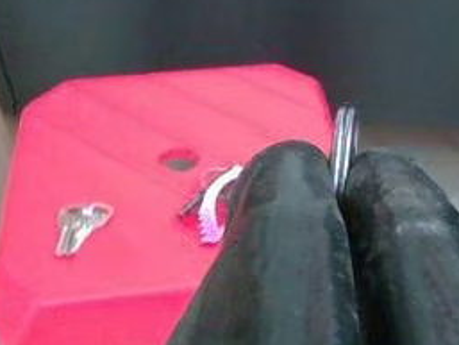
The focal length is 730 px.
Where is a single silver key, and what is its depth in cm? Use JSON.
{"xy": [81, 224], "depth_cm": 52.0}
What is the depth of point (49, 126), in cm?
62.0
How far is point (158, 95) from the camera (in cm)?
65.6
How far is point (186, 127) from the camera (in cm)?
61.7
